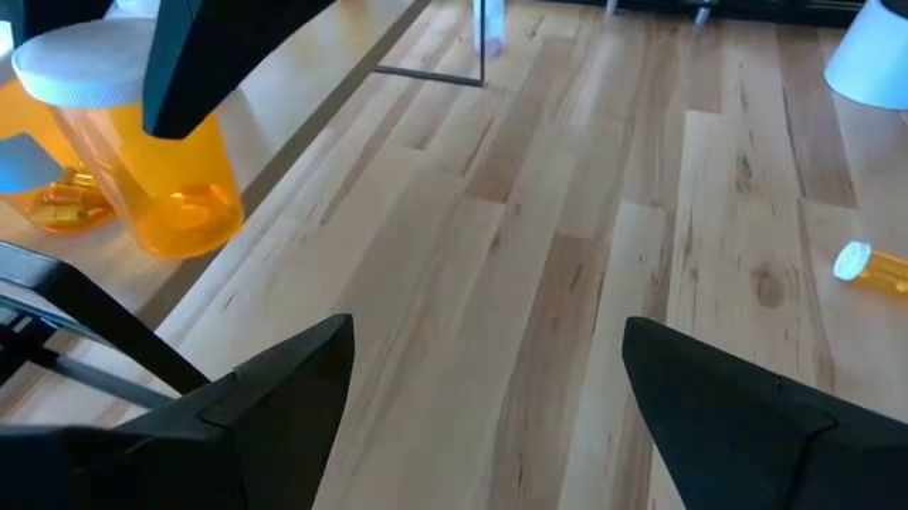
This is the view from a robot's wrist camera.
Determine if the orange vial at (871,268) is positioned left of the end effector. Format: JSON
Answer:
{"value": false}
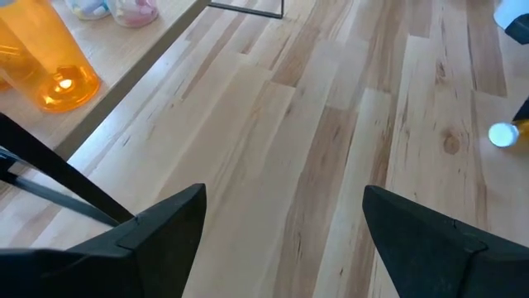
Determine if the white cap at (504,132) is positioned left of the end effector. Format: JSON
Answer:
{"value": false}
